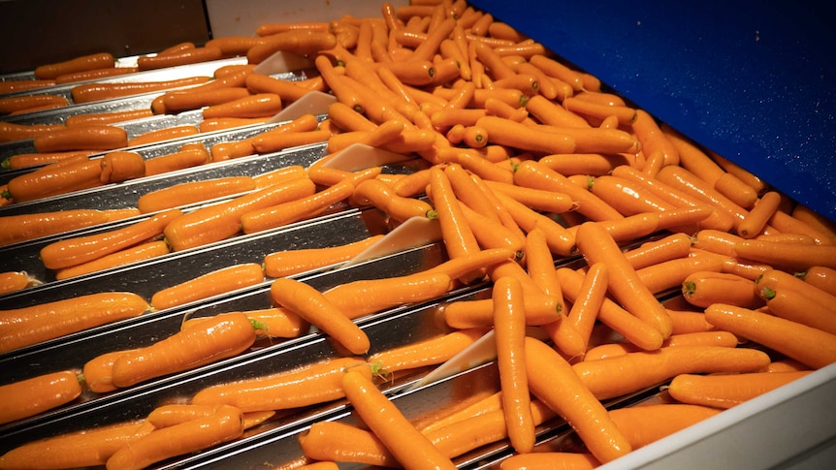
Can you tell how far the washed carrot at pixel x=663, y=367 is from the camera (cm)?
Looks like 59.0 cm.
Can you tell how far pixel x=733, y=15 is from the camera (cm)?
Looks like 81.1 cm.
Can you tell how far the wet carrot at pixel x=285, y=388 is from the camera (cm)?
Looks like 57.3 cm.
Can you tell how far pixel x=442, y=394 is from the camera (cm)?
Looks like 58.9 cm.
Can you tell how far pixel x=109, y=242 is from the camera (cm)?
Looks like 72.1 cm.
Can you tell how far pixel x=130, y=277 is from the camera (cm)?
Looks like 68.5 cm.
